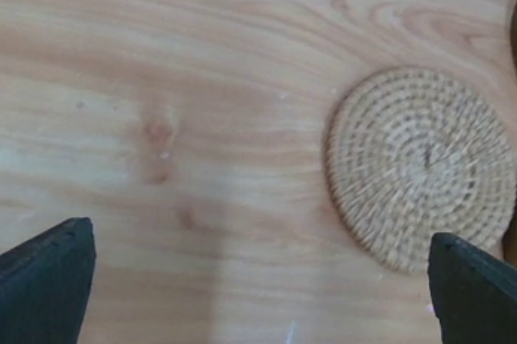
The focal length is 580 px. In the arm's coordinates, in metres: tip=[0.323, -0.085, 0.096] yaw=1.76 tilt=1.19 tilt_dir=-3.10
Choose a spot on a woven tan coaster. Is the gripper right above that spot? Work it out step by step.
Woven tan coaster: at (420, 167)
Going straight down, the gripper lands at: (189, 275)
Error right in the picture ~ 0.105 m
Error up in the picture ~ 0.055 m
Picture right, in the arm's axes = (cos(yaw), sin(yaw)) = (cos(1.76), sin(1.76)) = (-0.188, 0.982)
Picture up, in the arm's axes = (-sin(yaw), cos(yaw)) = (-0.982, -0.188)
Move = error right * picture right + error up * picture up = 0.105 * (-0.188, 0.982) + 0.055 * (-0.982, -0.188) = (-0.074, 0.093) m
New position = tip + move = (0.323, -0.085) + (-0.074, 0.093) = (0.249, 0.008) m
Length of the move = sqrt((-0.074)**2 + 0.093**2) = 0.119 m
Lined up (within 0.02 m)? 0.119 >= 0.02, so no
